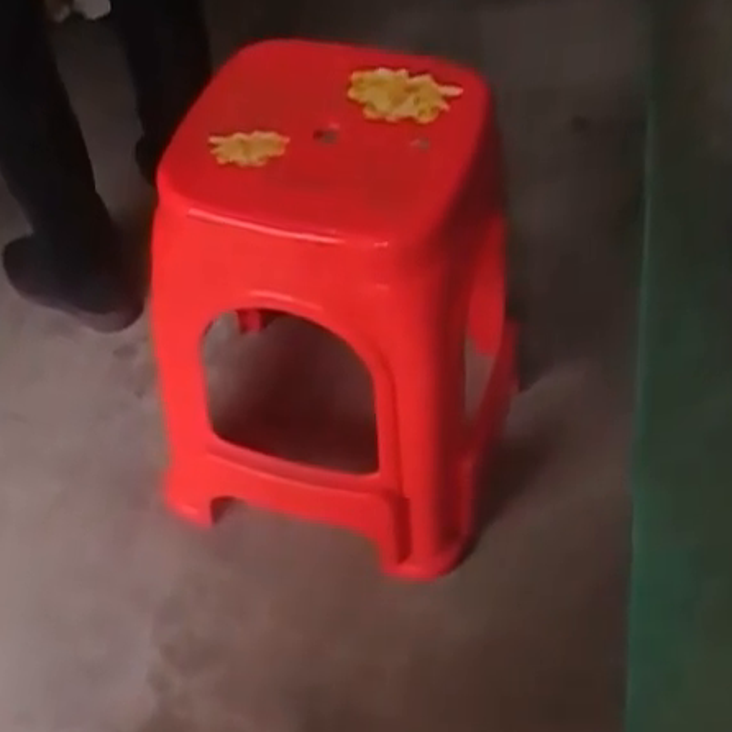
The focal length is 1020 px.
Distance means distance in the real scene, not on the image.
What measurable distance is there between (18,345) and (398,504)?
74.3 centimetres

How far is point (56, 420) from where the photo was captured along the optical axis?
1.48 m

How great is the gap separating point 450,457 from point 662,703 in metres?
0.66

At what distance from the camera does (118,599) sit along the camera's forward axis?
1.18m

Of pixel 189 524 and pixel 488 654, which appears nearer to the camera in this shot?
pixel 488 654

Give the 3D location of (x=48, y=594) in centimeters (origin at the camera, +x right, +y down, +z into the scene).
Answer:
(-38.2, 27.5, 119.3)

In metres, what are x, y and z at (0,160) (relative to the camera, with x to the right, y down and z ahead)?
(-0.529, -0.296, 1.482)

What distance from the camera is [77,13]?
1608 mm

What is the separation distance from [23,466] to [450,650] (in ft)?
2.42

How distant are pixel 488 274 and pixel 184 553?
1.876 ft

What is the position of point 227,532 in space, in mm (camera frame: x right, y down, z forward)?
(-170, 204, 1225)

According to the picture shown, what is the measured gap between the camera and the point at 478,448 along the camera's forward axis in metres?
1.20

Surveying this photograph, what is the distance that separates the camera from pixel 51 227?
1.49 meters

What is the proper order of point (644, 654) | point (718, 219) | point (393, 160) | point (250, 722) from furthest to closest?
point (250, 722) → point (393, 160) → point (718, 219) → point (644, 654)

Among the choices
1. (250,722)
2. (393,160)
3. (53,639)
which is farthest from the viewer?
(53,639)

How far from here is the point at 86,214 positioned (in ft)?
4.80

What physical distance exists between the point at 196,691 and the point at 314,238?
50.3 cm

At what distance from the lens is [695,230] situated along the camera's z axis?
2.042 feet

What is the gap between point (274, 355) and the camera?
1.37 metres

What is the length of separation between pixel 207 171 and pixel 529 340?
1.656 feet

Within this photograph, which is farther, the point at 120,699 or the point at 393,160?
the point at 120,699

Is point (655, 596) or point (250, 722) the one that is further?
point (250, 722)

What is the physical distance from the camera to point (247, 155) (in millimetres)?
952
